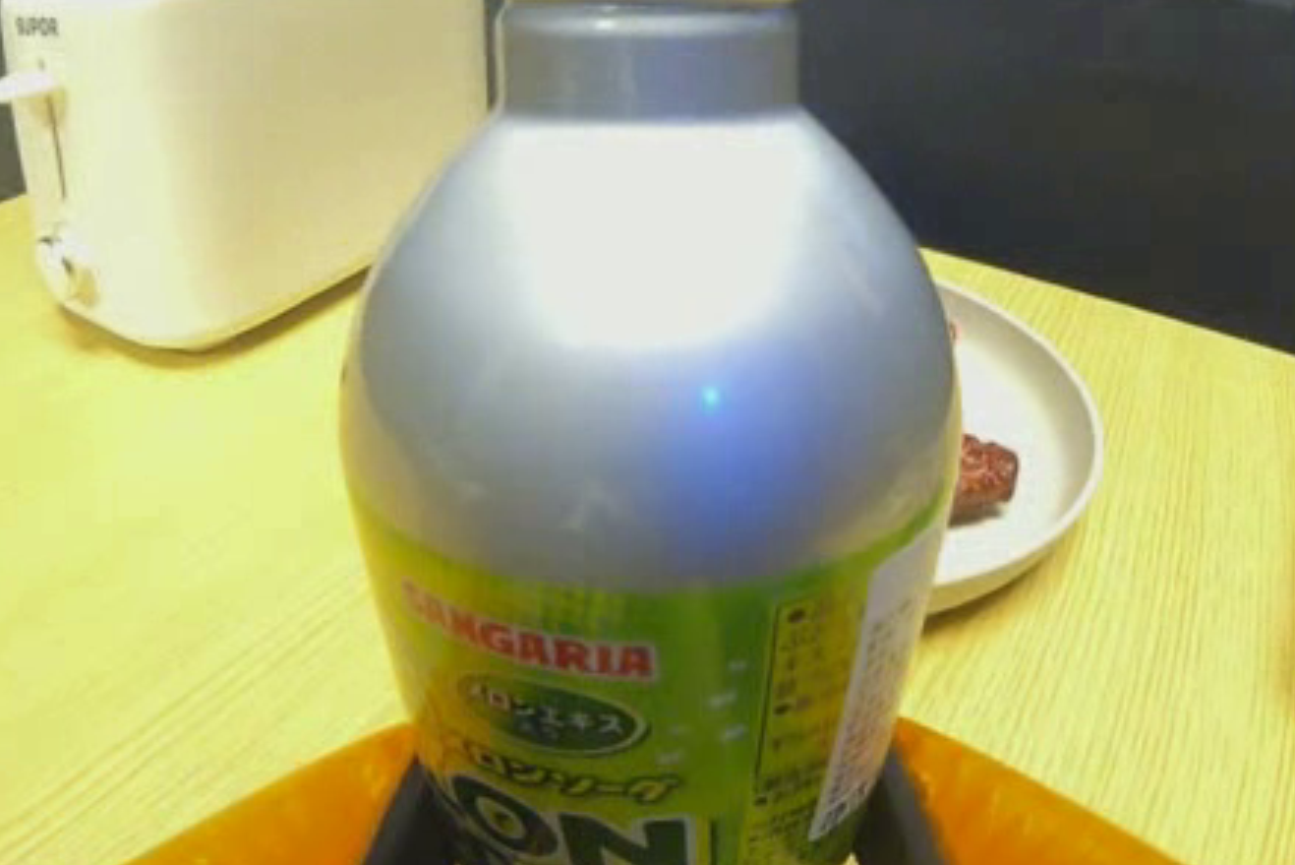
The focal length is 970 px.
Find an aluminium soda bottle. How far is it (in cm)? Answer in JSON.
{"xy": [650, 379], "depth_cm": 7.4}
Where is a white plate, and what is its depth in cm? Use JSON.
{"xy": [1030, 414], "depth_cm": 29.0}
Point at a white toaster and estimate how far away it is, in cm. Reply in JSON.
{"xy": [243, 90], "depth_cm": 33.7}
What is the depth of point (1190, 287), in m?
0.483
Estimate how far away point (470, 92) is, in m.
0.459
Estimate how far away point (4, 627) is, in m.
0.219
